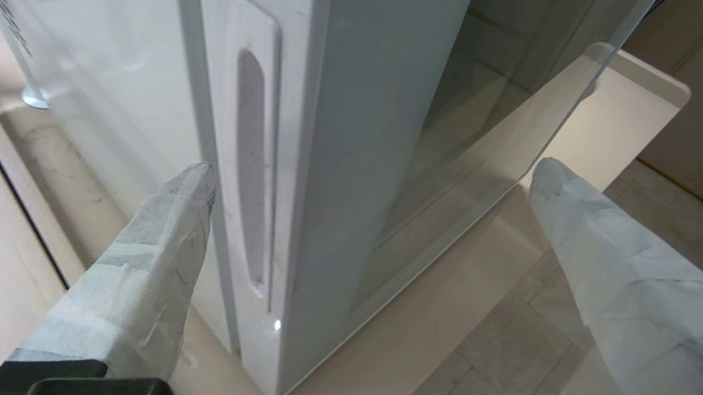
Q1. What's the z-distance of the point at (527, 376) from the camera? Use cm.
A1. The camera is 132.8cm from the point at (527, 376).

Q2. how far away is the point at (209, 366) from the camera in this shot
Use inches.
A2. Looks like 13.6in.

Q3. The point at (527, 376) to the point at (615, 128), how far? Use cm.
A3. Somewhere around 93.8cm.

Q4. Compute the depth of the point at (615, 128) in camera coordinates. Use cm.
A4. It's about 66.9cm away.

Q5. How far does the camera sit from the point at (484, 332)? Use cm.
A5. Depth: 138.8cm.

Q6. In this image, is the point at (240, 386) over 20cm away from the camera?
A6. yes

